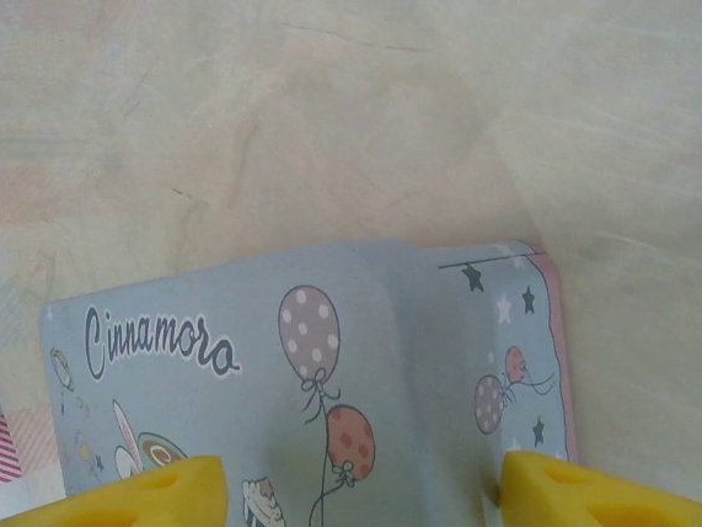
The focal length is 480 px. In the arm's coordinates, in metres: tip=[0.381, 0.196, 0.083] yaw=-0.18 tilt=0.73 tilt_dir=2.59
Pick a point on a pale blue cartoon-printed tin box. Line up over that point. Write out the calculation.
Pale blue cartoon-printed tin box: at (323, 368)
Where the gripper would land: (359, 479)
Error right in the picture ≈ -0.006 m
Error up in the picture ≈ 0.022 m
Picture right, in the arm's axes = (cos(yaw), sin(yaw)) = (cos(-0.18), sin(-0.18)) = (0.984, -0.179)
Picture up, in the arm's axes = (-sin(yaw), cos(yaw)) = (0.179, 0.984)
Move = error right × picture right + error up × picture up = -0.006 × (0.984, -0.179) + 0.022 × (0.179, 0.984) = (-0.002, 0.023) m
Target = tip + move = (0.381, 0.196) + (-0.002, 0.023) = (0.379, 0.219) m
Length of the move = √((-0.002)² + 0.023²) = 0.023 m
Lined up before moving (within 0.02 m)? 0.023 ≥ 0.02, so no
